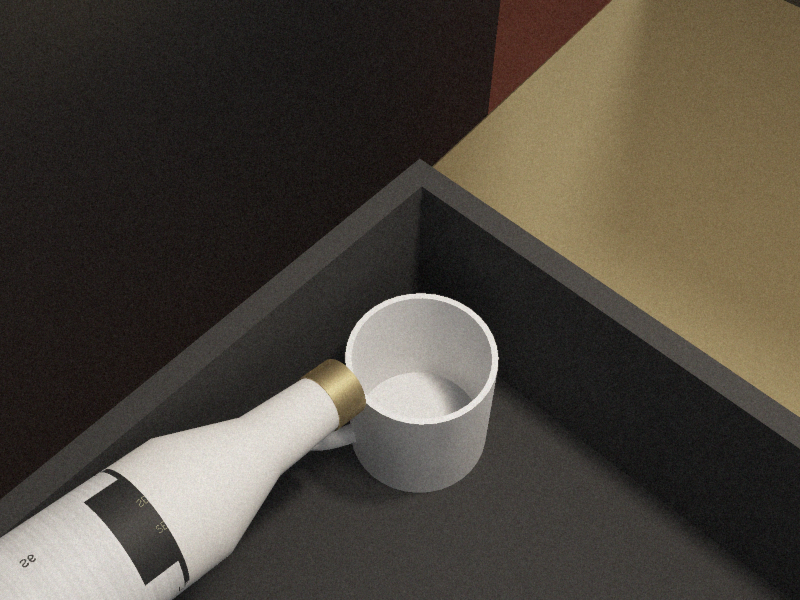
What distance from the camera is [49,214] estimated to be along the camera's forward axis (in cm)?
65.0

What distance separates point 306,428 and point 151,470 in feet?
0.248

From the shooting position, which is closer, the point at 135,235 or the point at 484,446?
the point at 484,446

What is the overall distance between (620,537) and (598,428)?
0.058m

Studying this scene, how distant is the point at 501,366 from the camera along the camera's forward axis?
0.569 meters

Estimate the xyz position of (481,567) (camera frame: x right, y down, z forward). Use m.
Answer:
(0.042, 0.138, 0.515)

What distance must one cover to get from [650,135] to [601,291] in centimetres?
26.0

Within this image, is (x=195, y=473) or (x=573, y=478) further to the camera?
(x=573, y=478)

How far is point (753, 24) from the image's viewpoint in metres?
0.760

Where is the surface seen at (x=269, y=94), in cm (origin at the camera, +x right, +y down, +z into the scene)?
(-10.1, -15.9, 77.4)

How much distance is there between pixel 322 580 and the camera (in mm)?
510

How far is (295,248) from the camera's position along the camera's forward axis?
94.2cm

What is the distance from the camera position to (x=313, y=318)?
0.500m

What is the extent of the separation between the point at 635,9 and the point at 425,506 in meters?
0.441

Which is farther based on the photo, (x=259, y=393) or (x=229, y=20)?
(x=229, y=20)

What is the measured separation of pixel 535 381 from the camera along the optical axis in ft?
1.809

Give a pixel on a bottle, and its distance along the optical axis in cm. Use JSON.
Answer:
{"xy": [173, 501], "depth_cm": 39.4}

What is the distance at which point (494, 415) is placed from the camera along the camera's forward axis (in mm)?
565
